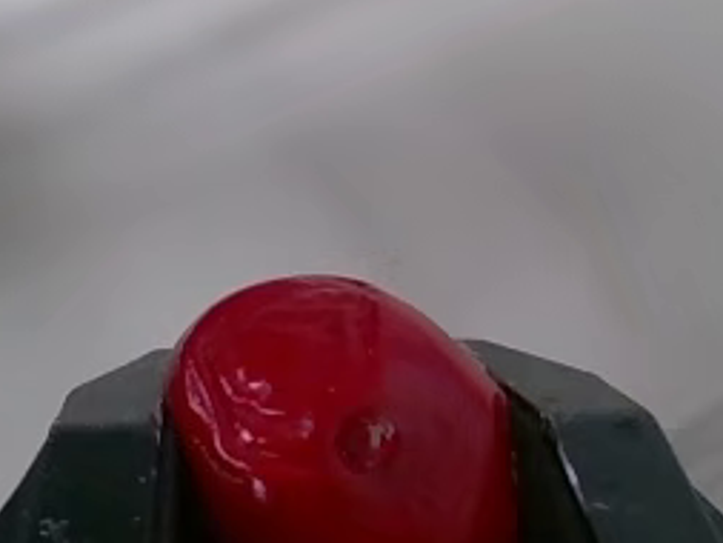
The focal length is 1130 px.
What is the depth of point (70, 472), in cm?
7.1
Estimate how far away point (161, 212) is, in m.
0.252
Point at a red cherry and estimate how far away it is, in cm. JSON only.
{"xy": [344, 435], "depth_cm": 7.4}
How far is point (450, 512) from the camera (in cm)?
7.4
